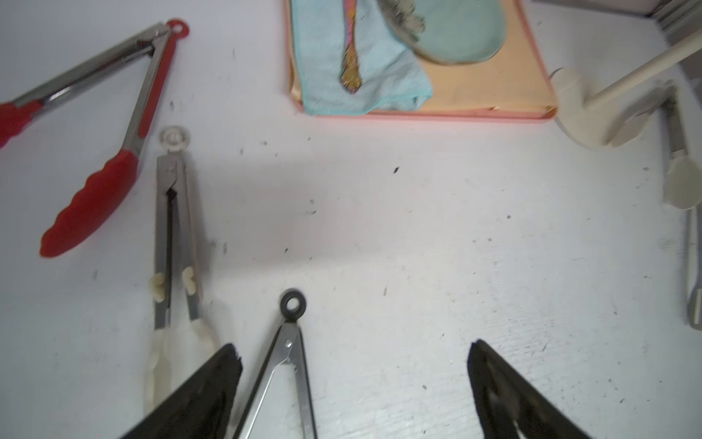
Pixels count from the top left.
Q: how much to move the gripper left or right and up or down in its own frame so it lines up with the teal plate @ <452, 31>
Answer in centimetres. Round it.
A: The gripper should go 15 cm right and 15 cm up.
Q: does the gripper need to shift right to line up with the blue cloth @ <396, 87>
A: yes
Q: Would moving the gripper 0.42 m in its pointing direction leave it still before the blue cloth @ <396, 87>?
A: no
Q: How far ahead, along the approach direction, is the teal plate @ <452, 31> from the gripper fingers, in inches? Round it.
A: 14 in.
